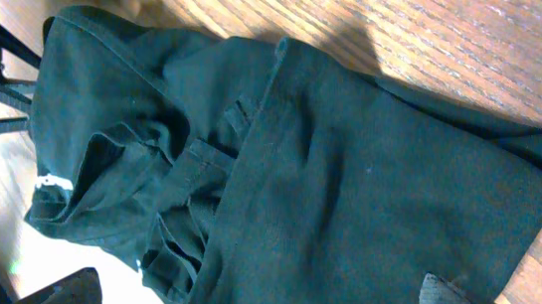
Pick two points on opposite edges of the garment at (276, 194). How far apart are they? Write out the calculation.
Real size ≈ 35.8 cm
Endpoints: (36, 145), (528, 246)
Size in the image = √((528 − 36)² + (246 − 145)²) = 502 px
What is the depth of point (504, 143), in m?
0.169
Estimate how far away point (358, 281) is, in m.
0.210
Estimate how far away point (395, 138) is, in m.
0.193
